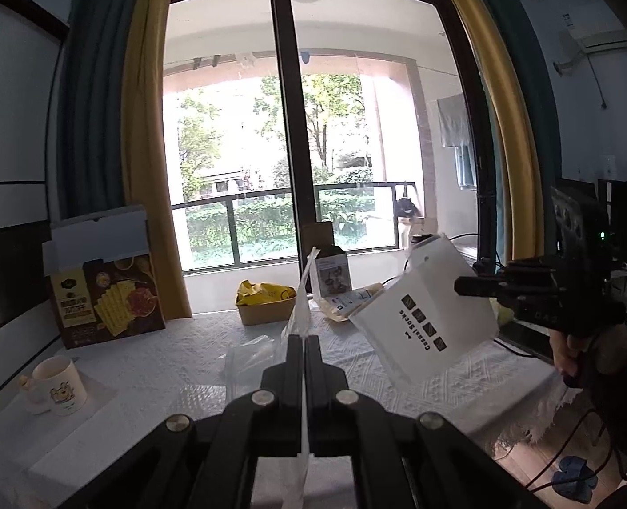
[request] Which is further into the scene, point <489, 430> or point <444, 84>?
A) point <489, 430>
B) point <444, 84>
[reply] B)
[request] Is point <362, 216> less than 5 feet away from where the picture was taken?
A) No
B) Yes
[reply] A)
[request] Find which of point <383, 253> and point <338, 450> lies farther from the camera.
A) point <383, 253>
B) point <338, 450>
[reply] A)
[request] Let me know the depth of point <237, 172>.
A) 14.4 feet
B) 7.0 feet
[reply] B)
[request] Point <350, 44>: more than 15 feet from the lens or not?
A) Yes
B) No
[reply] B)
[request] How far is it from point <350, 44> over to point <362, 216>?
A) 11.5 feet
B) 23.2 feet
C) 5.7 feet
[reply] C)
